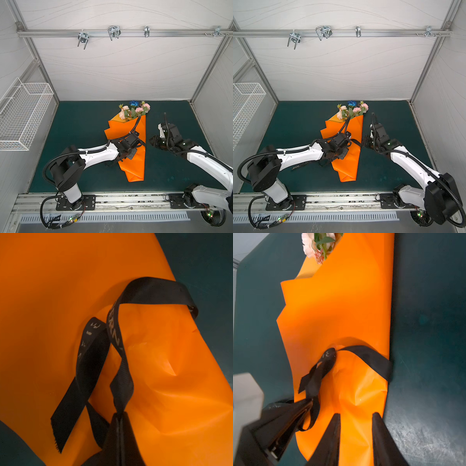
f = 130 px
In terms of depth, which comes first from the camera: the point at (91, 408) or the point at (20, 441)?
the point at (91, 408)

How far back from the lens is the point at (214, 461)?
11 centimetres

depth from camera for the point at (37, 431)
16 centimetres

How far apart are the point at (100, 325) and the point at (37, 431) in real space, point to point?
14 centimetres

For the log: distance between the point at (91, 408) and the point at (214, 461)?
11 centimetres

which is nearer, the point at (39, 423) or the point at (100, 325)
the point at (100, 325)

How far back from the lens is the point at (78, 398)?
14 centimetres

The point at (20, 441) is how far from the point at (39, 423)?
4 centimetres

